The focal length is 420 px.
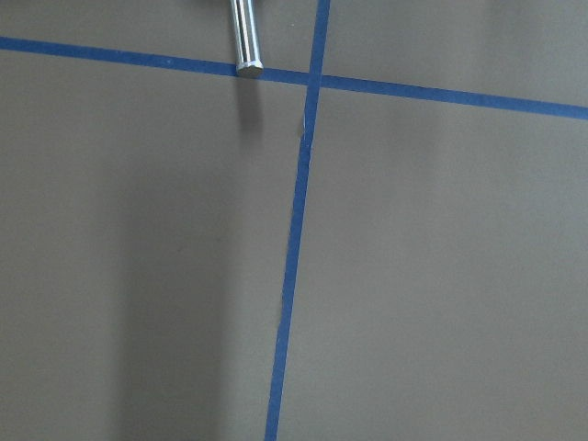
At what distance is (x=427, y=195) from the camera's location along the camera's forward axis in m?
0.35

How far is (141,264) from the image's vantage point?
34.8 centimetres

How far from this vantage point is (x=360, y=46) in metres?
0.34

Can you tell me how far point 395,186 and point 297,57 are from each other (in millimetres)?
132

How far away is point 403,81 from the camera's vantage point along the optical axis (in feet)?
1.13

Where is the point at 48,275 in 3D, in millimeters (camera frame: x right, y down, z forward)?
(-202, 46, 347)

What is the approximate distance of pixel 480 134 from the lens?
1.136 ft

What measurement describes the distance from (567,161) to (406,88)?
0.476 feet

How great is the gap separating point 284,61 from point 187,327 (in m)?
0.23

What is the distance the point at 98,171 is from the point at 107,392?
183mm

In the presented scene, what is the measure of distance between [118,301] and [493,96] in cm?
35.0

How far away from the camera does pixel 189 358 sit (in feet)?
1.15

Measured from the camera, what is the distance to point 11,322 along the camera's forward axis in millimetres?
348

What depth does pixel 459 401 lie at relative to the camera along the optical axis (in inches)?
13.93

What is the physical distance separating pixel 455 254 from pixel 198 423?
254 mm

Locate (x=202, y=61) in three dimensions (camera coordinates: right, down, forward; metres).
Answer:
(-0.075, -0.127, 0.342)

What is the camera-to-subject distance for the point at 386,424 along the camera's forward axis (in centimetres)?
35.4

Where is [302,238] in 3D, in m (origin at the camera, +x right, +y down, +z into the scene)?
(0.006, 0.016, 0.348)
